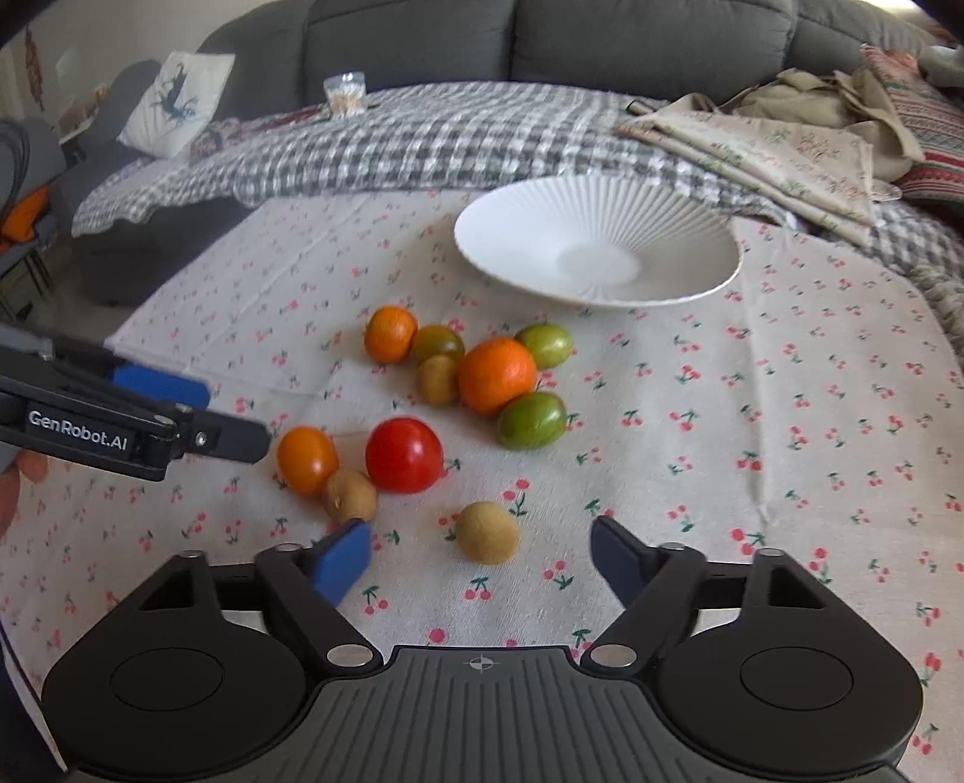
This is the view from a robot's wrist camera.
Input: Determine whether the small brown kiwi-like fruit at (487, 531) is narrower than 5.5 cm.
Output: Yes.
Input: narrower than 1 cm, the green fruit at (534, 420)?
Output: No.
Input: Which is nearest the camera out of the plate and the green fruit at (534, 420)?
Output: green fruit
